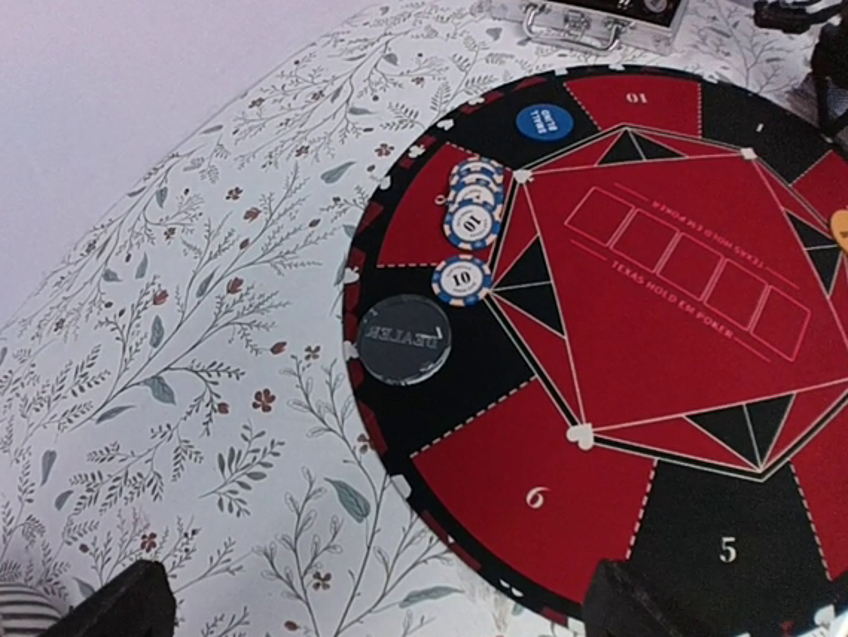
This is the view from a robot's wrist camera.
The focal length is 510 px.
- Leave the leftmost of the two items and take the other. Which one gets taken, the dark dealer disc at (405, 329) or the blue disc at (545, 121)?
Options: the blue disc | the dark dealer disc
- the blue disc
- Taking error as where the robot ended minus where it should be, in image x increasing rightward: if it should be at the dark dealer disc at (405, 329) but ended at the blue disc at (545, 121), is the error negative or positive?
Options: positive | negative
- positive
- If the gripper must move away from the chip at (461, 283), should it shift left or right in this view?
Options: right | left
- left
